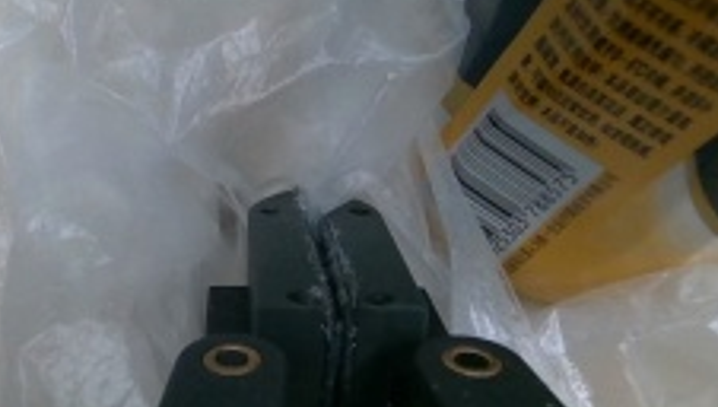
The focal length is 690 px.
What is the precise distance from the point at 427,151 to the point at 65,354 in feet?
0.18

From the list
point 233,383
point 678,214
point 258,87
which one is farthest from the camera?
point 258,87

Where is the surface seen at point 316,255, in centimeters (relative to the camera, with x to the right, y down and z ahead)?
(-0.5, 0.6, 8.4)

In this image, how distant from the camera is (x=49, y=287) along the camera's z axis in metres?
0.09

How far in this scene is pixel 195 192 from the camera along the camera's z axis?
0.329ft

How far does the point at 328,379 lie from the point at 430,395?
0.01 m

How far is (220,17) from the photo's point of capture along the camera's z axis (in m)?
0.12

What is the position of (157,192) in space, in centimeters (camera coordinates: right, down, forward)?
(-3.0, -0.2, 9.9)

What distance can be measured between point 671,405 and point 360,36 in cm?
6.8

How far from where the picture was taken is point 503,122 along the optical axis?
88mm

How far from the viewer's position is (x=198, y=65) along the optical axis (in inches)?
4.38

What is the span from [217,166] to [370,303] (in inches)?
1.48

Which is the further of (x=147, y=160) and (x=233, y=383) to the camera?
(x=147, y=160)

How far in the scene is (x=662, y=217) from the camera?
86 mm

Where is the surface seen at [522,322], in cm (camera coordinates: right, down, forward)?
(2.1, 1.6, 9.7)

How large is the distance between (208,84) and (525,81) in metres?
0.05

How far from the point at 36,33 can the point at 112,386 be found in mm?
64

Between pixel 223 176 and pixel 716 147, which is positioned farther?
pixel 223 176

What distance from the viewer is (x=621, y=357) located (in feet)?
0.33

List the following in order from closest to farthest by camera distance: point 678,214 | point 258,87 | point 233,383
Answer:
point 233,383, point 678,214, point 258,87

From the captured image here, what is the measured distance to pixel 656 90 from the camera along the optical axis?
0.07 metres

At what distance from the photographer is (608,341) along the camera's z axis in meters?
0.10

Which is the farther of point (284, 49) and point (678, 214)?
point (284, 49)
